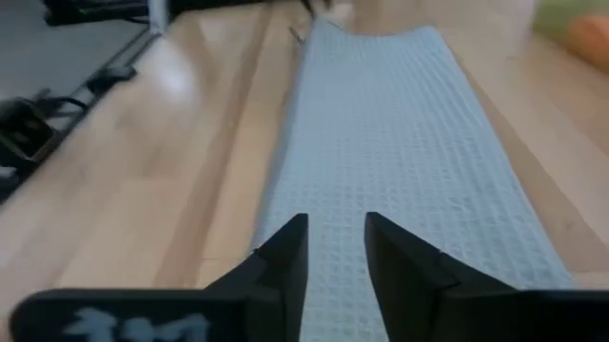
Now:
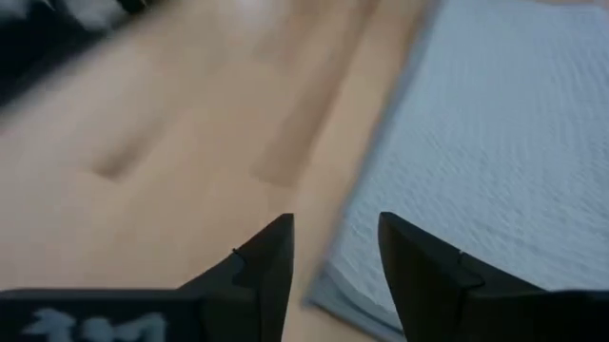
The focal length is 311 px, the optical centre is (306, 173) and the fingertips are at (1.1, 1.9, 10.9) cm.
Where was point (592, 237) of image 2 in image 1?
[463, 230]
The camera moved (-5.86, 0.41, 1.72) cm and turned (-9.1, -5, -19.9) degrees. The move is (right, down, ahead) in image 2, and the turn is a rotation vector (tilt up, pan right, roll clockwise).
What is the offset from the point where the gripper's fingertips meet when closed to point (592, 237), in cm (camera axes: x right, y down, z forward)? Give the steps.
Same point in image 1: (463, 230)
Lens distortion: small
With the camera's turn undone = (463, 230) rotated by (9.1, 5, 19.9) degrees = (471, 238)
Parallax in x = 471 - 592 = -121 px
Pixels from centre = 471 - 306 = 165 px
Depth = (focal length * move right - pixels from centre * move ahead) / parallax = (311 * (-5.86) - 165 * 1.72) / (-121) = (-1822.46 - 283.8) / (-121) = -2106.26 / (-121) = 17.4 cm
Right of the camera ~ 16.2 cm
Down from the camera ~ 3.7 cm
From the fingertips = (right, down, depth) - fingertips = (16.2, 3.7, 17.4) - (1.1, 1.9, 10.9) = (15.1, 1.8, 6.5) cm
Would closing now pinch that exact spot? no
